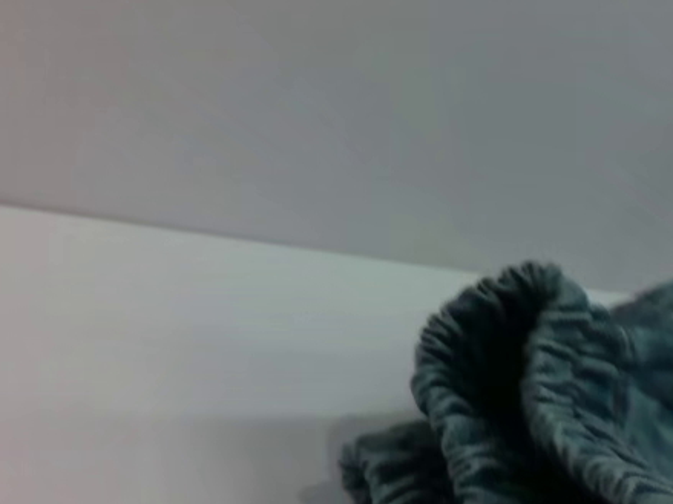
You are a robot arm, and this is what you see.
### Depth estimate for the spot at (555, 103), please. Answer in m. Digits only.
0.407

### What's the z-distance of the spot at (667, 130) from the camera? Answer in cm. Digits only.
43.4

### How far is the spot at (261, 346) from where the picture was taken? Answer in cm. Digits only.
33.9

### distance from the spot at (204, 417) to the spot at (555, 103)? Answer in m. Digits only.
0.212

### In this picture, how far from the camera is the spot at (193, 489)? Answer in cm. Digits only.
26.8

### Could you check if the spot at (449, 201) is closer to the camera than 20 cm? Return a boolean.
False

